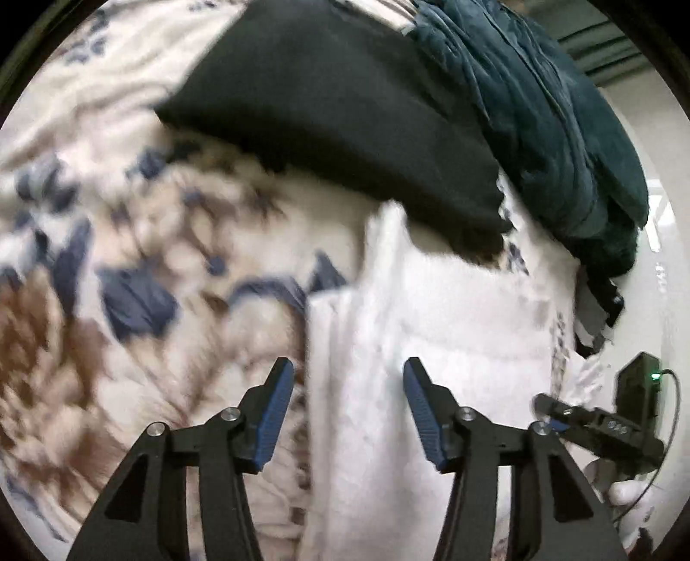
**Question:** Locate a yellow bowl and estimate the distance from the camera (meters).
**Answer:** Not in frame

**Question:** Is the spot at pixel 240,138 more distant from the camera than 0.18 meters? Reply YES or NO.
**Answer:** NO

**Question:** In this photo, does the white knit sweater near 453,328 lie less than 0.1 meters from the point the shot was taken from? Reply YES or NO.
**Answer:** NO

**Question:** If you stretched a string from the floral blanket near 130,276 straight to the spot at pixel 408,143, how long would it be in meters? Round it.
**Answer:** 0.20

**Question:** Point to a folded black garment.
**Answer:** 345,112

